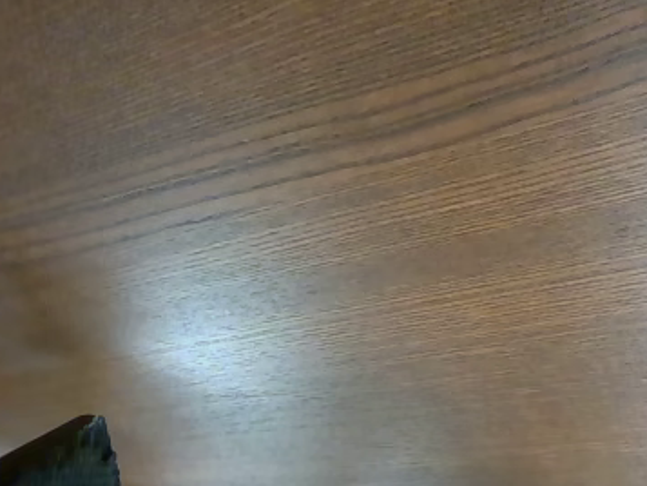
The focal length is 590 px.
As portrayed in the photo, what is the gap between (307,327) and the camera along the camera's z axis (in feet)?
0.986

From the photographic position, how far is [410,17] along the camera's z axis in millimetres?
209

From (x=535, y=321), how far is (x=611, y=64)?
117 mm

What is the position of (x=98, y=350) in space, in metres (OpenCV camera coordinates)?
(-0.129, 0.063, 0.359)

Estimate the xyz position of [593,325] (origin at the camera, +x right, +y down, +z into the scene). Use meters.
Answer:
(0.120, 0.037, 0.250)

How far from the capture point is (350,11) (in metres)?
0.214

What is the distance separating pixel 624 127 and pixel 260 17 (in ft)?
0.468

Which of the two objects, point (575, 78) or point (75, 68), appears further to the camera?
point (75, 68)

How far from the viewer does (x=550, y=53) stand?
19.9 cm

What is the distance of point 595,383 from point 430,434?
9.3cm

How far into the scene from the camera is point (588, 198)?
0.726ft

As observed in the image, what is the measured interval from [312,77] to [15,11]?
13.1 cm

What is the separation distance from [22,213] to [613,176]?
0.284 metres

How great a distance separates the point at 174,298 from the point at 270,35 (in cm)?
15.1

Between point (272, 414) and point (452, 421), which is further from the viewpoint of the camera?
point (272, 414)

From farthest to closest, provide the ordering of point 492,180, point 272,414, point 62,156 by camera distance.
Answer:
point 272,414
point 62,156
point 492,180

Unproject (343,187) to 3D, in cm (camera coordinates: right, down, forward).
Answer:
(0.9, -2.4, 25.3)

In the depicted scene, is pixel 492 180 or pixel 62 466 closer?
pixel 62 466

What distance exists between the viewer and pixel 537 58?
0.201 meters

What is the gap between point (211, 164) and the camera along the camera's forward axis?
0.268 metres

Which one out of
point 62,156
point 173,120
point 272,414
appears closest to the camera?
point 173,120

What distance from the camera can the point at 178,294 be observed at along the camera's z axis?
0.316 meters

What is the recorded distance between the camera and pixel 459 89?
0.216 meters
